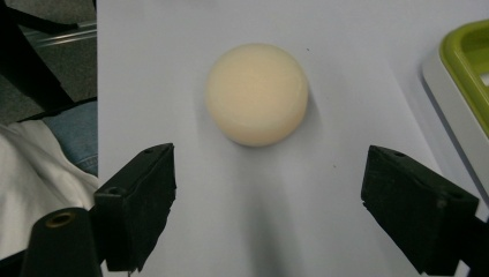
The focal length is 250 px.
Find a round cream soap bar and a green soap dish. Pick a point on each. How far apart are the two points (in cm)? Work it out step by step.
Round cream soap bar: pixel (256, 92), depth ≈ 14.8 cm
Green soap dish: pixel (465, 87), depth ≈ 14.8 cm
Offset across the image ≈ 12.4 cm
Depth offset = 14.8 - 14.8 = 0.0 cm
Total distance = sqrt(offset across the image^2 + depth offset^2) = sqrt(12.4^2 + 0.0^2) = 12.4 cm
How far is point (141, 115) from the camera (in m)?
0.19
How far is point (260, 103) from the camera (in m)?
0.14
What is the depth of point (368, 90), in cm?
18.6
